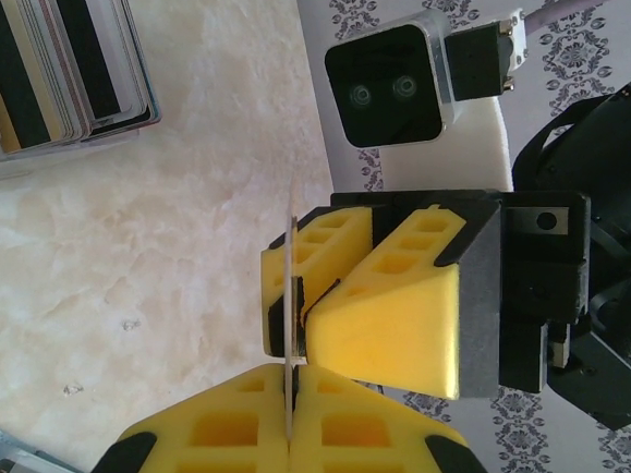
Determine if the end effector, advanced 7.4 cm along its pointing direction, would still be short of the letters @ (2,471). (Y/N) N.
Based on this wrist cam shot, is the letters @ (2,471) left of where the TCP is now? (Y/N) Y.
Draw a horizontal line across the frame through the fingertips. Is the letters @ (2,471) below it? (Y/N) Y.
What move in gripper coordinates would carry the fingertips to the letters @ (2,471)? Left: 12.6 cm, down: 10.4 cm, forward: 5.1 cm.
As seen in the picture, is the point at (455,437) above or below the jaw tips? Below.
